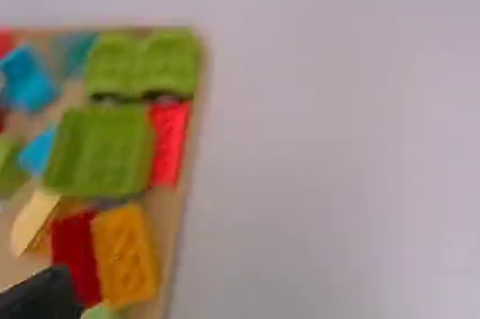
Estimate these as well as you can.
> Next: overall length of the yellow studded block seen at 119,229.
I'd guess 64 millimetres.
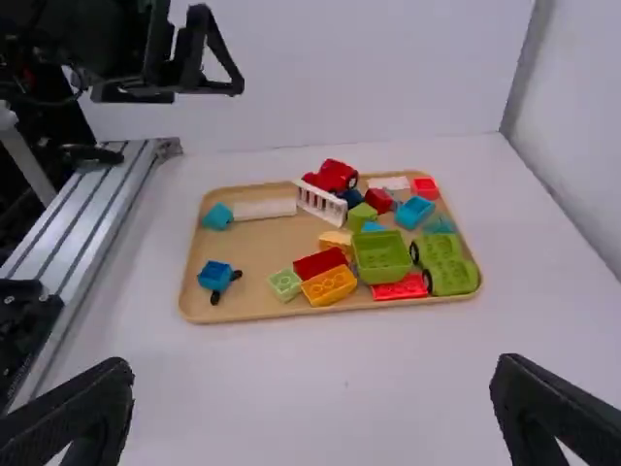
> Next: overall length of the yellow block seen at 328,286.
I'd guess 62 millimetres.
